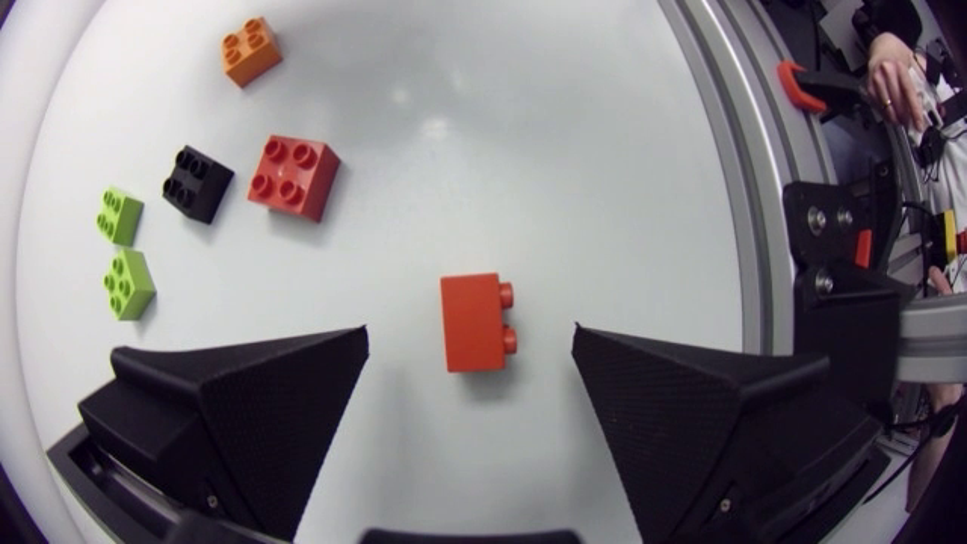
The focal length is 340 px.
Input: I'd like to know the width of the red brick @ column 475, row 321. Use a full sentence.
Output: The red brick @ column 475, row 321 is roughly 2.0 cm across.
Input: What's the physical length of the red brick @ column 475, row 321? Use a full sentence.
Output: Tip to tip, the red brick @ column 475, row 321 measures about 3.2 cm.
Input: Depth estimate for the red brick @ column 475, row 321, please. Use a full sentence.
Output: In this image, the depth of the red brick @ column 475, row 321 is roughly 10.7 cm.
